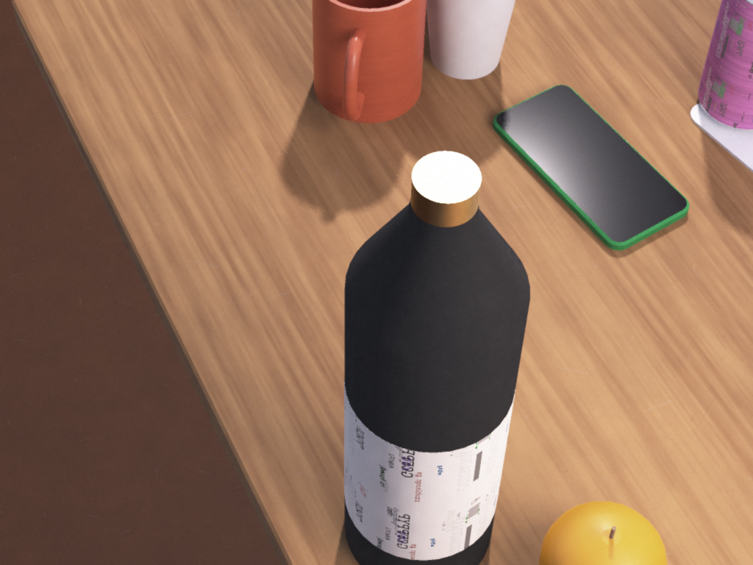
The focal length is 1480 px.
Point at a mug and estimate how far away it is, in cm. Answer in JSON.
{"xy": [368, 57], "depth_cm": 103.5}
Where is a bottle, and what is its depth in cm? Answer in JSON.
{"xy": [430, 374], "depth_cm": 68.2}
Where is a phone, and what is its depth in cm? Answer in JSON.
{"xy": [590, 167], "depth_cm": 105.3}
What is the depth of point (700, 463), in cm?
91.6
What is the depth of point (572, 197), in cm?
103.6
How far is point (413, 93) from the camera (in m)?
1.088
